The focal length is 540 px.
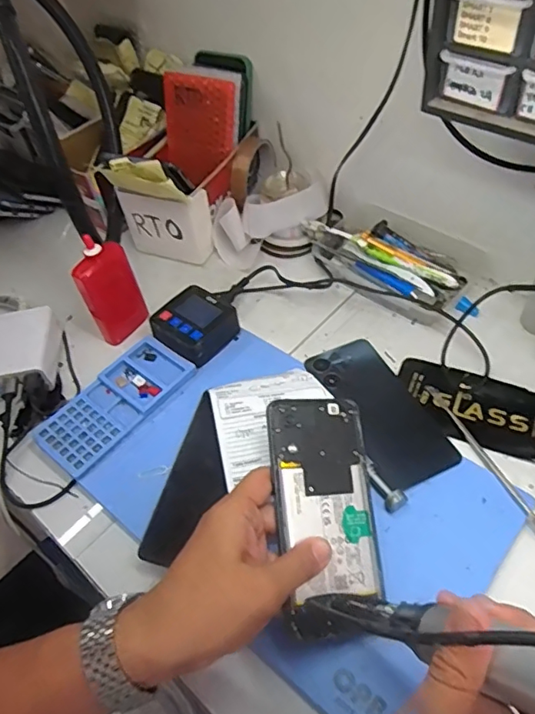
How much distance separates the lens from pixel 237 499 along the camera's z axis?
35.8 cm

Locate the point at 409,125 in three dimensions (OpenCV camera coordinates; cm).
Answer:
(15.6, -25.4, 59.4)

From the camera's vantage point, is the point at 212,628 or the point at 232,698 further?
the point at 232,698

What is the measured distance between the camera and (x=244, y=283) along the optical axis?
1.941 ft

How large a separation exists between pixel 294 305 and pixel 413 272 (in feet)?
0.427

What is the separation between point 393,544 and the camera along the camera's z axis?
0.413 meters

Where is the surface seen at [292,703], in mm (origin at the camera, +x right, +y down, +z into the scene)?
(17, 234, 365)

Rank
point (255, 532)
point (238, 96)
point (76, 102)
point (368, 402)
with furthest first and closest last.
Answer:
point (76, 102)
point (238, 96)
point (368, 402)
point (255, 532)

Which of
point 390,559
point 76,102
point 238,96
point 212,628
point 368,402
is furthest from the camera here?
point 76,102

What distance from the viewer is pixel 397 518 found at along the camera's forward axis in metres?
0.426

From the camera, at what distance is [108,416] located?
506mm

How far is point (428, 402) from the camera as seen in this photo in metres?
0.502

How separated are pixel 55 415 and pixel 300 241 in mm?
331

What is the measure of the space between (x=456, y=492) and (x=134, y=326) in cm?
36.4

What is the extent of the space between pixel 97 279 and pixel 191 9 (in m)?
0.427

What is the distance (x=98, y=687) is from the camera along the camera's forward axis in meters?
0.309

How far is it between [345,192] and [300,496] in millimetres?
393

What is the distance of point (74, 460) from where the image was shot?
48.0 cm

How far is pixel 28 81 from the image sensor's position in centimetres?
45.4

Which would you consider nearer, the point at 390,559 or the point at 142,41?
the point at 390,559

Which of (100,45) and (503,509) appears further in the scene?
(100,45)

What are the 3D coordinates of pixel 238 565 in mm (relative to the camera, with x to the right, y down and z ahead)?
(-17, 126, 326)

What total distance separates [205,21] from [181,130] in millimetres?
208
